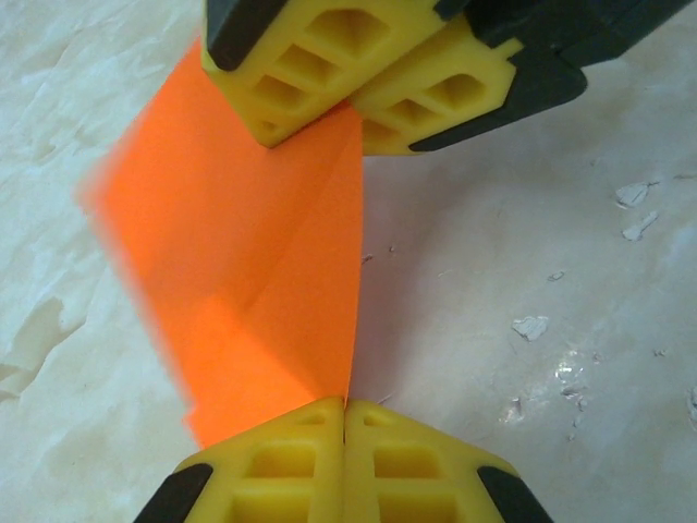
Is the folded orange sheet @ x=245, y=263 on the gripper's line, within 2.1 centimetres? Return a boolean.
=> False
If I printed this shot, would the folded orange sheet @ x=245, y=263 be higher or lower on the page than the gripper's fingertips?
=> Higher
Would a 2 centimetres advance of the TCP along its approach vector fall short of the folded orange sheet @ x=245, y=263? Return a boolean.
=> True
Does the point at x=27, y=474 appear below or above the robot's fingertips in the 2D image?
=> Below
